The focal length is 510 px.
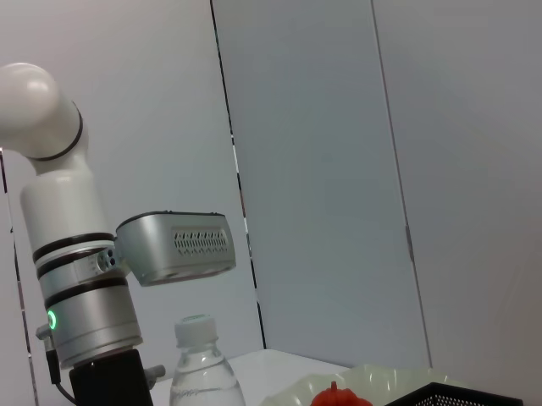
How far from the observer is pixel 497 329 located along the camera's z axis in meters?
0.574

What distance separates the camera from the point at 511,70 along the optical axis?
0.524m

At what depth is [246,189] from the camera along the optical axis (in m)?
0.986

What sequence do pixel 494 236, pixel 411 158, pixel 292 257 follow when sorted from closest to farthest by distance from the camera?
pixel 494 236
pixel 411 158
pixel 292 257

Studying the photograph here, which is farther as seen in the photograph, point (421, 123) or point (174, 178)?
point (174, 178)

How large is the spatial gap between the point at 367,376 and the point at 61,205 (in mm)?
389

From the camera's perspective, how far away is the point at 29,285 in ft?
2.689

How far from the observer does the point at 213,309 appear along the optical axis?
3.132 ft

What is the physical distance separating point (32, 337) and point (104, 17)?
0.553 m

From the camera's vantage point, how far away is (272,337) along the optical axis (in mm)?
973

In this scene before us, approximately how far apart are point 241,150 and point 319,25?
0.304 m

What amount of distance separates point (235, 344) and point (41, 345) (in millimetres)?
332

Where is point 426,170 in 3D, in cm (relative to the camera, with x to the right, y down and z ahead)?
(18.2, -4.1, 62.7)

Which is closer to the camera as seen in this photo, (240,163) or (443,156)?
(443,156)

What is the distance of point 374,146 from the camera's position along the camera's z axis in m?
0.693

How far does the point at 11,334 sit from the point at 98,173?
286 mm

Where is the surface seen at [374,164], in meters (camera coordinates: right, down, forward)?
(0.133, -0.054, 0.697)

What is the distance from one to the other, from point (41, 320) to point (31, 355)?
0.178 ft

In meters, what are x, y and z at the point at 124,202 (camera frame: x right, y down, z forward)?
(-0.265, -0.003, 0.894)

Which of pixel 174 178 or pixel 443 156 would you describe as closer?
pixel 443 156

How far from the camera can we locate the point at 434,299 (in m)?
0.642

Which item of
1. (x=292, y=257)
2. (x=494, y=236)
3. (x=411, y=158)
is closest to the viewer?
(x=494, y=236)

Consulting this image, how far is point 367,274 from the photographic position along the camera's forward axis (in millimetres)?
735
